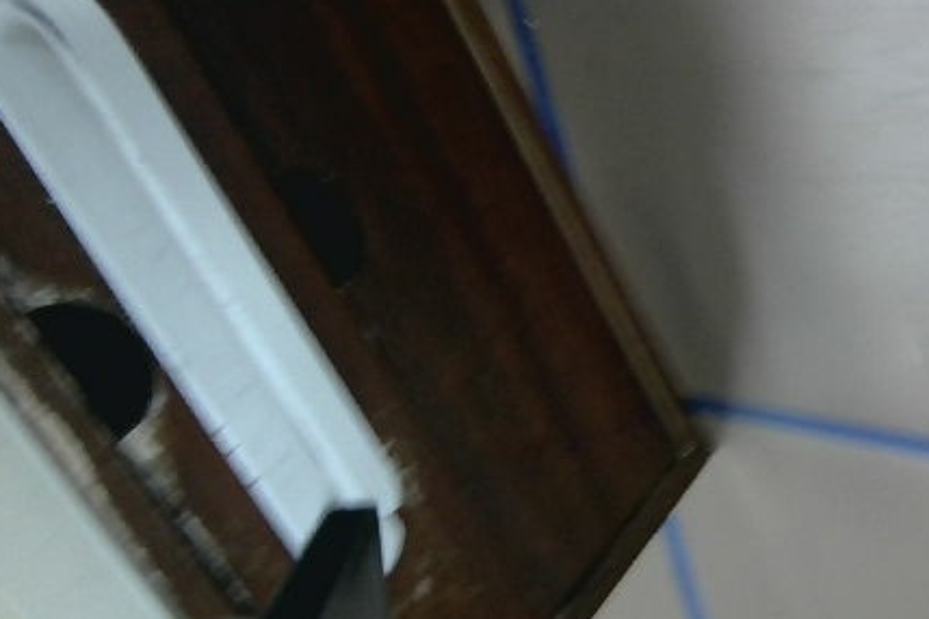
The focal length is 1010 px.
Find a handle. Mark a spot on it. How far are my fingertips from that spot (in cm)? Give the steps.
Where the fingertips would meet: at (683, 510), depth ≈ 15.9 cm
Handle: at (42, 50), depth ≈ 24.0 cm
Forward = object depth - fingertip depth = 24.0 - 15.9 = 8.1 cm
Right of the fingertips ≈ -14.6 cm
Down from the fingertips ≈ -9.0 cm
Straight-line distance = √(forward² + right² + down²) = √(8.1² + (-14.6)² + (-9.0)²) = 19.0 cm
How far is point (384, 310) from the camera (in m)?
0.323
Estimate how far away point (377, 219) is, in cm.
32.5
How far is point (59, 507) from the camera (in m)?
0.249
